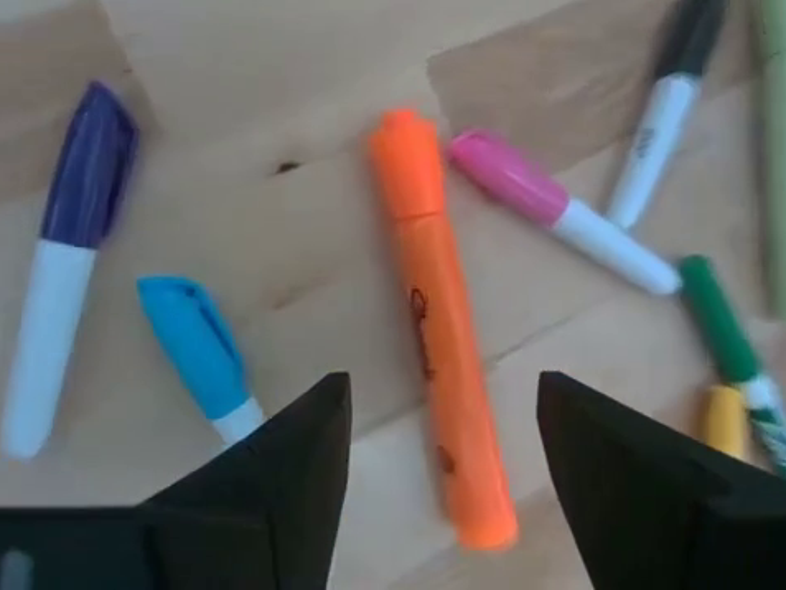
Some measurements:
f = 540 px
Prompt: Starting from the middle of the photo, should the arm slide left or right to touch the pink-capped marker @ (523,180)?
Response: right

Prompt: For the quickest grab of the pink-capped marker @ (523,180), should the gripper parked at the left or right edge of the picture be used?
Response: right

